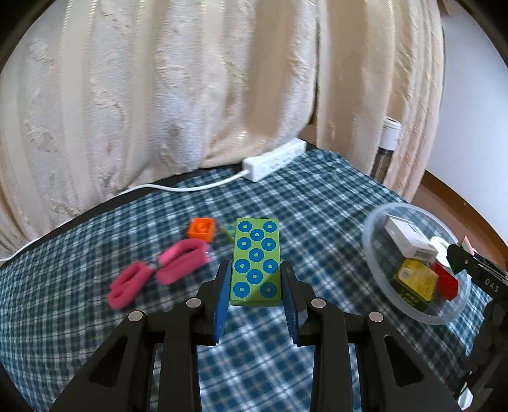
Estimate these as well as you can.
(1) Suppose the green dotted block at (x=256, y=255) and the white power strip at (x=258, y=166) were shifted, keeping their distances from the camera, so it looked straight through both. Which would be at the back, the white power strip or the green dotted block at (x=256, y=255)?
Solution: The white power strip.
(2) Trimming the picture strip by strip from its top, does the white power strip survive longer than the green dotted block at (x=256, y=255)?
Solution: No.
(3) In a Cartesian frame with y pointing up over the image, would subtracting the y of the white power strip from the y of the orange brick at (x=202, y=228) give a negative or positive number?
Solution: Negative.
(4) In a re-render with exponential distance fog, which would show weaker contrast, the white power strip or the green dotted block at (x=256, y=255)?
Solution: The white power strip.
